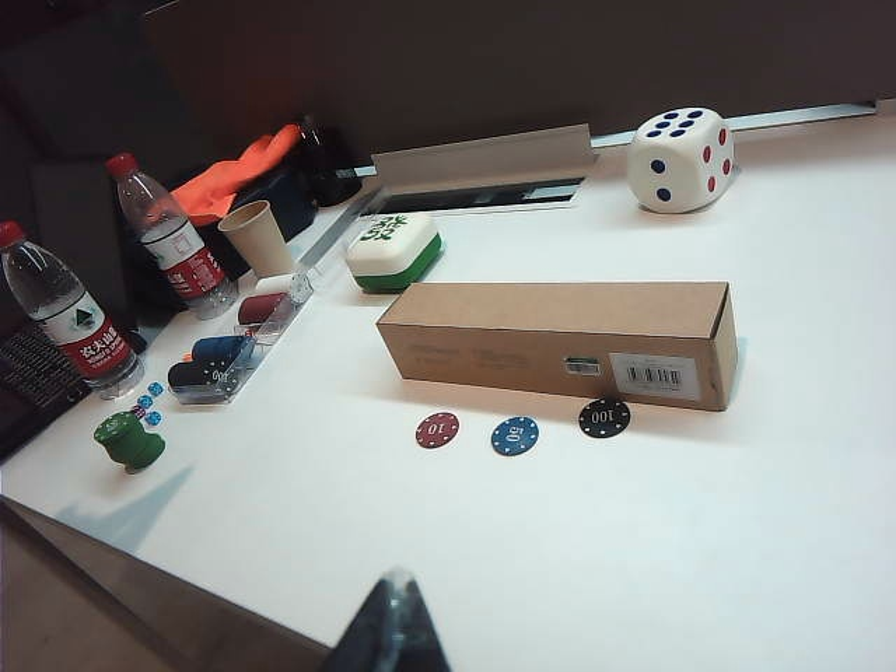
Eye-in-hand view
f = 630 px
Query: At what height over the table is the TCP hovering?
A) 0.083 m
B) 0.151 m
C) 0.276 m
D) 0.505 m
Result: C)
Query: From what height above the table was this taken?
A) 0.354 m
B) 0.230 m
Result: A)
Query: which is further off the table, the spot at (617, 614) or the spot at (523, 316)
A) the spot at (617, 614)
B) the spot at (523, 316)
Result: B)
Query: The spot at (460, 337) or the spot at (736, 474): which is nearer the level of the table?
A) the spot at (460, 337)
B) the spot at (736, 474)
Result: B)
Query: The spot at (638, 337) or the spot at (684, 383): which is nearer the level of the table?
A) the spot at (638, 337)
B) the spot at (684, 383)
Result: B)
